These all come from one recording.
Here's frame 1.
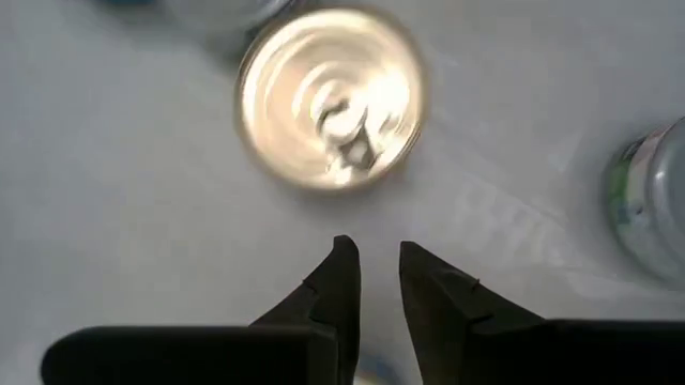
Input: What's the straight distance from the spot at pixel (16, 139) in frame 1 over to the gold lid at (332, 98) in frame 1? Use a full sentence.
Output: Taking depth into account, the spot at pixel (16, 139) in frame 1 and the gold lid at (332, 98) in frame 1 are 0.202 m apart.
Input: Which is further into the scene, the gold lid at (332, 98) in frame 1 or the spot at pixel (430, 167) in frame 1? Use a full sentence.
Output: Between the spot at pixel (430, 167) in frame 1 and the gold lid at (332, 98) in frame 1, the one that lies farther from the camera is the spot at pixel (430, 167) in frame 1.
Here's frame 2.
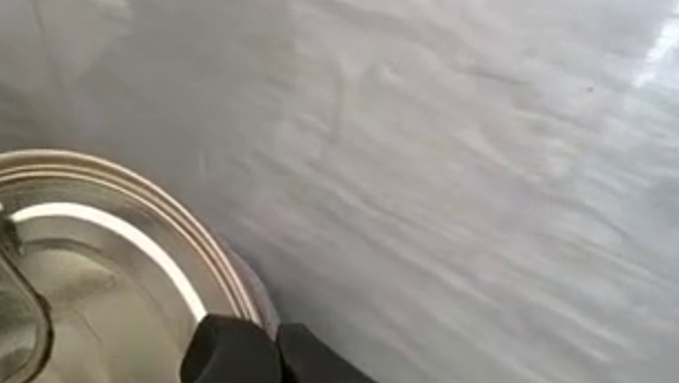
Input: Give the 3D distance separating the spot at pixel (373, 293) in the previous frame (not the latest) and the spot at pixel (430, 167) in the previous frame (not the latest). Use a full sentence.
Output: Between the spot at pixel (373, 293) in the previous frame (not the latest) and the spot at pixel (430, 167) in the previous frame (not the latest), the distance is 0.075 m.
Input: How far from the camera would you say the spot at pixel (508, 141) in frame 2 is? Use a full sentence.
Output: From the lens, the spot at pixel (508, 141) in frame 2 is about 0.130 m away.
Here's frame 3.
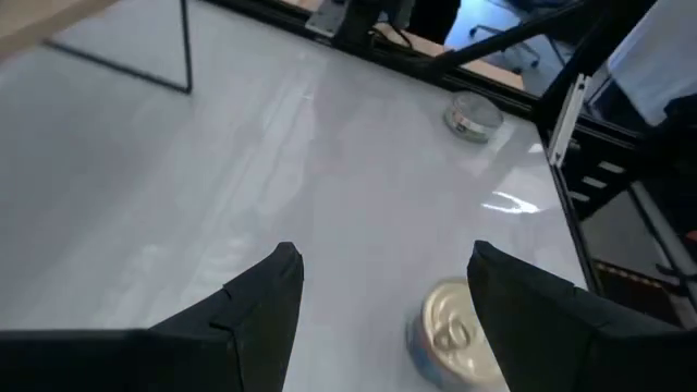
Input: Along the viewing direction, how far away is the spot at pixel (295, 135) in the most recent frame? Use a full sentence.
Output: From the lens, the spot at pixel (295, 135) in the most recent frame is about 0.436 m away.
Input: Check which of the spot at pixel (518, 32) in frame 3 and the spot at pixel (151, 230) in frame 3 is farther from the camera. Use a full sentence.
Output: Of the pair the spot at pixel (518, 32) in frame 3 and the spot at pixel (151, 230) in frame 3, the one farther out is the spot at pixel (518, 32) in frame 3.
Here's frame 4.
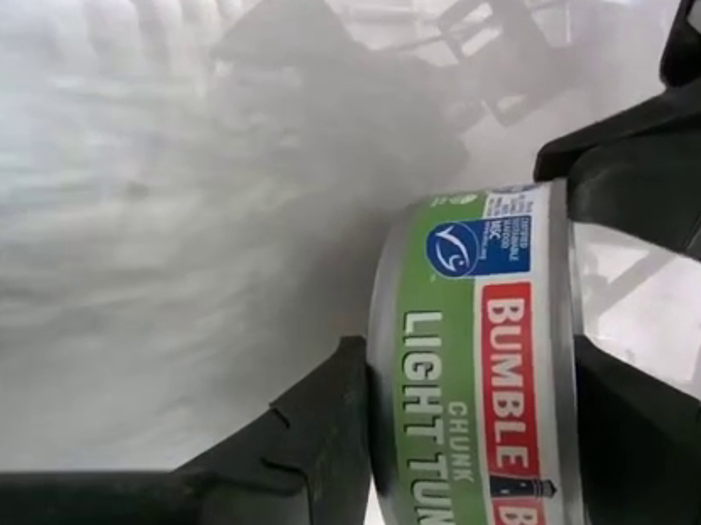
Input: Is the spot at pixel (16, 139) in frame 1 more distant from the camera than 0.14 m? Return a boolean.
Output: True
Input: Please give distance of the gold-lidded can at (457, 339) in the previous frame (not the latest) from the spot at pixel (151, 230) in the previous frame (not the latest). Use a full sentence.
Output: The Euclidean distance from the gold-lidded can at (457, 339) in the previous frame (not the latest) to the spot at pixel (151, 230) in the previous frame (not the latest) measures 0.272 m.
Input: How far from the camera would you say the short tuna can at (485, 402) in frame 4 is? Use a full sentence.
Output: The z-distance from the camera to the short tuna can at (485, 402) in frame 4 is 0.084 m.
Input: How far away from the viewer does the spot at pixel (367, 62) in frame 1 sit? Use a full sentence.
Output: The spot at pixel (367, 62) in frame 1 has a depth from the camera of 0.153 m.
